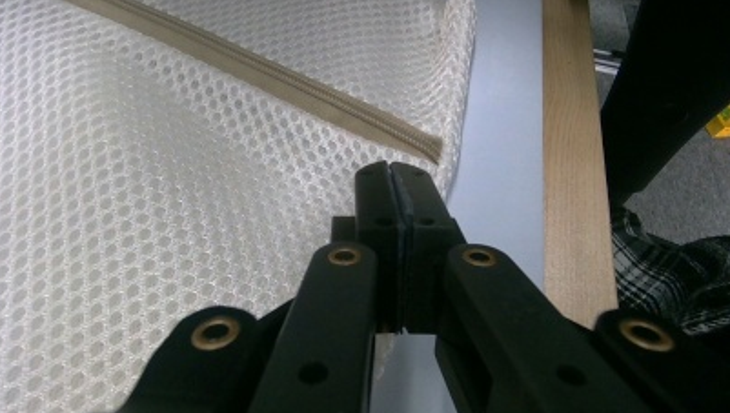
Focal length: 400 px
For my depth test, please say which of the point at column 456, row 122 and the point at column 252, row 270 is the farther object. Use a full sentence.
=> Looking at the point at column 456, row 122 and the point at column 252, row 270, the one further back is the point at column 456, row 122.
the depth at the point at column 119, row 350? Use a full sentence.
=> The distance between the camera and the point at column 119, row 350 comes out to 8.6 cm.
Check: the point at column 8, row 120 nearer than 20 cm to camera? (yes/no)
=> Yes.
